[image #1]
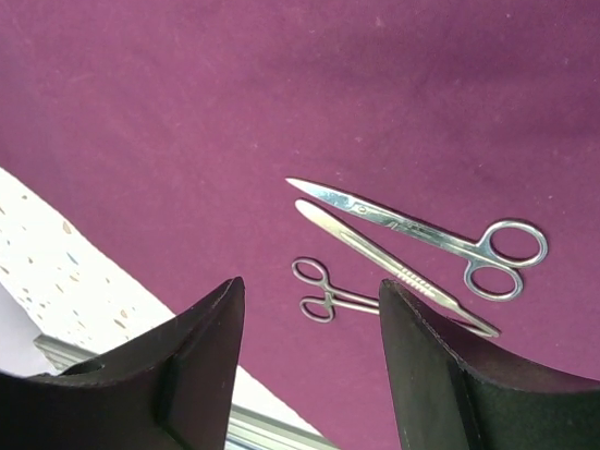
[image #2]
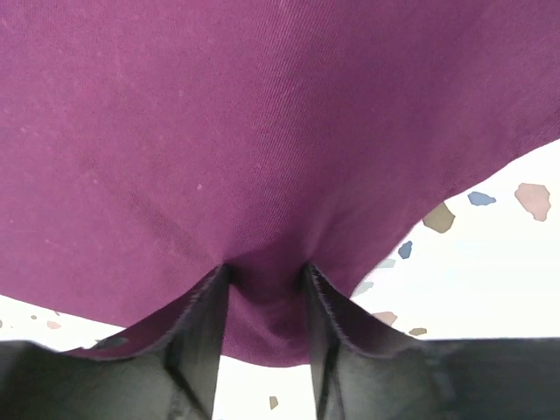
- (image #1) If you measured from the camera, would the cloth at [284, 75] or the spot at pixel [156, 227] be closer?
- The cloth at [284, 75].
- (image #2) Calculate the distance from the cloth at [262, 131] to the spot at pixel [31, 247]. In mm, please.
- 133 millimeters.
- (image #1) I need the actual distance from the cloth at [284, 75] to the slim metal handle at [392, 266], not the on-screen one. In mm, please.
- 118 millimeters.
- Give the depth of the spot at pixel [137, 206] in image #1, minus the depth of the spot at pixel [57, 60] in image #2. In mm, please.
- 215 millimeters.
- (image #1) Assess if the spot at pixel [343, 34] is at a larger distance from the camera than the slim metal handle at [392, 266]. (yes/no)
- No.
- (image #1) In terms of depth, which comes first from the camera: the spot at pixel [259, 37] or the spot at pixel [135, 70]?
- The spot at pixel [259, 37].
